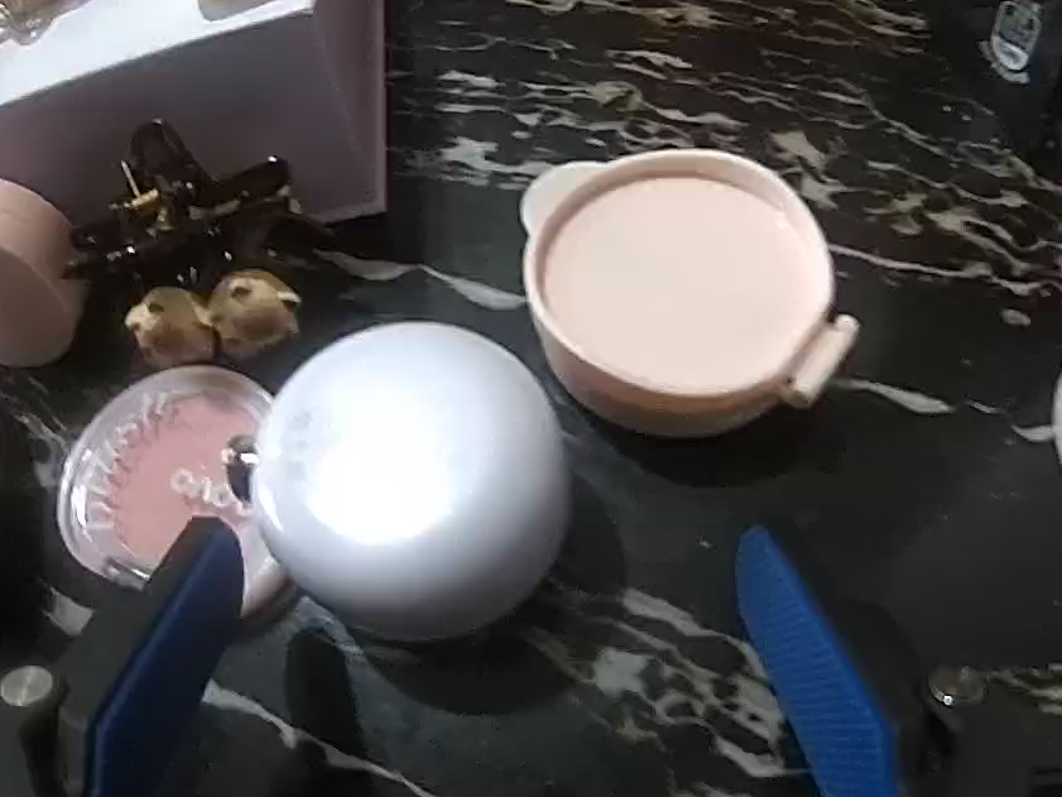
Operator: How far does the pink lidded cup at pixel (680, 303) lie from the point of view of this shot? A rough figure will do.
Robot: Estimated at 14 centimeters.
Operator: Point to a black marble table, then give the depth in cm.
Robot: (686, 51), 21 centimeters
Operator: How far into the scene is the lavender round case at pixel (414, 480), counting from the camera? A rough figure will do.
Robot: 11 centimeters, roughly.
